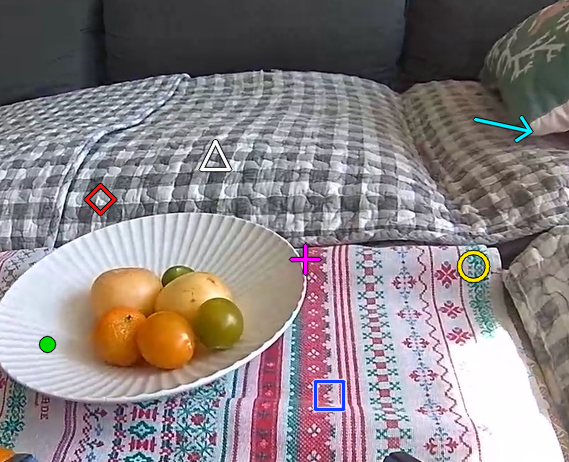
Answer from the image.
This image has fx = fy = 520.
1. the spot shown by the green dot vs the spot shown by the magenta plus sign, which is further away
The spot shown by the magenta plus sign
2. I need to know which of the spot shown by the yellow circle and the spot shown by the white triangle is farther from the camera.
The spot shown by the white triangle
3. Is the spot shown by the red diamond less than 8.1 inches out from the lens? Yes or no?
No
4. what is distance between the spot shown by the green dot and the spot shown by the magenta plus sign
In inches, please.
Around 7.6 inches
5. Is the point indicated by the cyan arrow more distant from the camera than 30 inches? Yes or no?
No
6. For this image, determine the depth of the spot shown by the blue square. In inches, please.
Around 11.4 inches
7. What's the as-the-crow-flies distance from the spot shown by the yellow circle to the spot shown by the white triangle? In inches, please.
Around 10.3 inches
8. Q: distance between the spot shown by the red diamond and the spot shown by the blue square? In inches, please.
Around 11.8 inches
